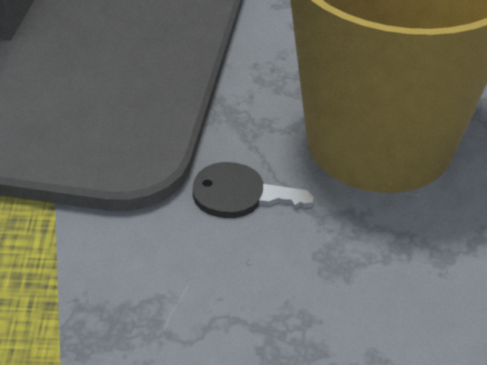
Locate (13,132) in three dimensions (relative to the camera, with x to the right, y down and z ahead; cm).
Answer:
(-8.9, -1.9, 37.9)

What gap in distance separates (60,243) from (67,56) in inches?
3.85

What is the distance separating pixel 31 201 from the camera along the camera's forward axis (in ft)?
1.204

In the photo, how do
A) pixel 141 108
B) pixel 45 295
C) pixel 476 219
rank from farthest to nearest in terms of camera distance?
pixel 141 108
pixel 476 219
pixel 45 295

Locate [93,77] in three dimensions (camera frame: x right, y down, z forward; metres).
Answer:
(-0.062, -0.043, 0.405)

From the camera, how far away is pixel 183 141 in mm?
377

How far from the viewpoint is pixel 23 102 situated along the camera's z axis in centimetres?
39.2

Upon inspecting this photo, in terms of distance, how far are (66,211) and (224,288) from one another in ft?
0.225

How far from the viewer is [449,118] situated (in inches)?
13.60

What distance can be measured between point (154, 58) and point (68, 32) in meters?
0.042

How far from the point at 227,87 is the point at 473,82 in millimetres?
118

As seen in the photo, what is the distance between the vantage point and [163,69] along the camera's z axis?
409 millimetres

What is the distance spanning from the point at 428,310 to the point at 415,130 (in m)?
0.063

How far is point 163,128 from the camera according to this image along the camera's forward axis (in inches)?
15.07

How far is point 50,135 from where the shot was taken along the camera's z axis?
37.8 centimetres

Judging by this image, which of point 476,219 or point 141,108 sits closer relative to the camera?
point 476,219

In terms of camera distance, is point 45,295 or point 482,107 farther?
point 482,107

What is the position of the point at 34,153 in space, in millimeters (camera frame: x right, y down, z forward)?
(-79, -11, 371)

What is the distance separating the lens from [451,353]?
1.053 ft

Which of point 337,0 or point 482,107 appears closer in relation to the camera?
point 337,0

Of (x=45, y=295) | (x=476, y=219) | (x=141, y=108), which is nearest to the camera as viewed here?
(x=45, y=295)

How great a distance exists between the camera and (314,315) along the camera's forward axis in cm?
33.1

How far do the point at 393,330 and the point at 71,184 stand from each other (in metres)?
0.127
